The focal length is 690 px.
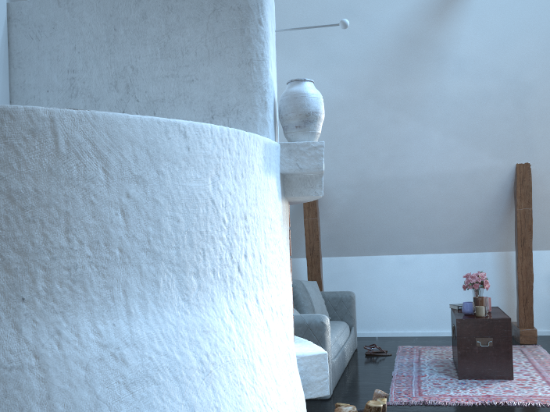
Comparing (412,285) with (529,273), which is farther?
(412,285)

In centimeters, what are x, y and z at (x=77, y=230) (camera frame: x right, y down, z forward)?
(-58, 7, 203)

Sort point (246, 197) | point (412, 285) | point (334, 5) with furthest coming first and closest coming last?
1. point (412, 285)
2. point (334, 5)
3. point (246, 197)

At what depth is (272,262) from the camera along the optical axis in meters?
2.74

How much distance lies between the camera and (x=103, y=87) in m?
3.07

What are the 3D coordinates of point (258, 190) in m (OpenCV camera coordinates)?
(-0.06, -0.06, 2.65)

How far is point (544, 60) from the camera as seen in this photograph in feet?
20.9

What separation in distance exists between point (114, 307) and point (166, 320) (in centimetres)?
18

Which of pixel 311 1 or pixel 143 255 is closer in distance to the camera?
pixel 143 255

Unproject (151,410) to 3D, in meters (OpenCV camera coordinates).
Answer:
(-0.35, 0.58, 1.94)

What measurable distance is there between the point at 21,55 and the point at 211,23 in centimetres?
90

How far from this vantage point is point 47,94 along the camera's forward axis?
3.12 metres

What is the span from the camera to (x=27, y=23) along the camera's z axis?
124 inches

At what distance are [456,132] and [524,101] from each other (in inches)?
27.3

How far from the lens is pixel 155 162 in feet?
7.25

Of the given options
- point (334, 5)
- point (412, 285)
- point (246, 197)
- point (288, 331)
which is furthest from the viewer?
point (412, 285)

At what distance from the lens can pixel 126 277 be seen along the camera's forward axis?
6.90ft

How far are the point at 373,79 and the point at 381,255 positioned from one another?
7.51 ft

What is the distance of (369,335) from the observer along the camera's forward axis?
8089mm

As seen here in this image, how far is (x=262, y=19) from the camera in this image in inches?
117

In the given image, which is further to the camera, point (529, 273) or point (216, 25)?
point (529, 273)

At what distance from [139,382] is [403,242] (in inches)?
246

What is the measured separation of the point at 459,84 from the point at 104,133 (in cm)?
516
